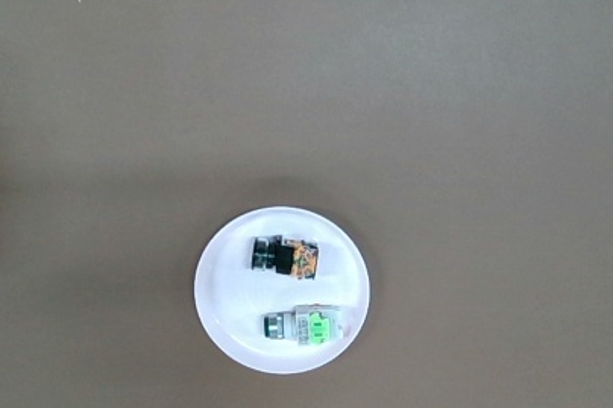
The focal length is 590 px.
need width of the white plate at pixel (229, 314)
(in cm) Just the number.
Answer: 18.6
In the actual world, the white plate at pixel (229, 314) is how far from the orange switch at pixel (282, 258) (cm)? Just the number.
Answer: 9.2
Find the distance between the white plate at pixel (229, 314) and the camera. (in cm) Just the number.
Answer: 63.8
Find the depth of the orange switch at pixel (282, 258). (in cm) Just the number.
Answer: 60.7
